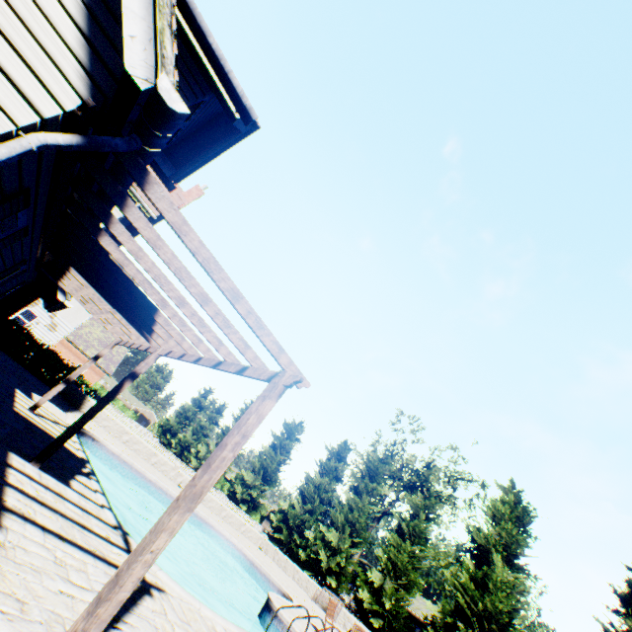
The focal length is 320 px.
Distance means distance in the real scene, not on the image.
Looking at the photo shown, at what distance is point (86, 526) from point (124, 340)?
635cm

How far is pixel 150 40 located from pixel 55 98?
81 cm

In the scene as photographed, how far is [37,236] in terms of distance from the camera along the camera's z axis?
5.57 m

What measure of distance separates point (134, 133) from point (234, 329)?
241cm

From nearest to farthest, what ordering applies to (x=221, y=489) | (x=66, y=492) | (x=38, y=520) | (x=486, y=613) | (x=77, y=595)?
(x=77, y=595) < (x=38, y=520) < (x=66, y=492) < (x=486, y=613) < (x=221, y=489)

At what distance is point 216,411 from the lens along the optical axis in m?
48.4

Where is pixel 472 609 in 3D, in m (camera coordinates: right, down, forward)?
(9.60, 18.03, 19.39)

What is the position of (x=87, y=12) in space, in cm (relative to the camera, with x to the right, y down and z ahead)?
(-175, -233, 242)

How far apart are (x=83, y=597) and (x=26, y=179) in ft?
14.7

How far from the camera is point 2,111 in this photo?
2.11 m

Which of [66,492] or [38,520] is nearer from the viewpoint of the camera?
[38,520]

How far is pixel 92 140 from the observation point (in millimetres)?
2473

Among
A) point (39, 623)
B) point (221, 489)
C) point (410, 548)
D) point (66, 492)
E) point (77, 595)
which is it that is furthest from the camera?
point (221, 489)

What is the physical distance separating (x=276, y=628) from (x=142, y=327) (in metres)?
10.5

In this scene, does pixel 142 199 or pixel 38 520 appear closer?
pixel 38 520

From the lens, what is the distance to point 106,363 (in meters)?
43.8

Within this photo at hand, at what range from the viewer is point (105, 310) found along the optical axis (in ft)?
28.5

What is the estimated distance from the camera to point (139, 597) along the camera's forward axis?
4441 mm

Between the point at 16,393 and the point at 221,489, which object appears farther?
the point at 221,489

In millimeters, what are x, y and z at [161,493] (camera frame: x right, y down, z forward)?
(-8177, 9378, 16719)

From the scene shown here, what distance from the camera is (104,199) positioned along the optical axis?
4008 millimetres

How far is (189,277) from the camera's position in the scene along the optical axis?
12.8ft

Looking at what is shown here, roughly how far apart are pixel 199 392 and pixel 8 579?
185 feet
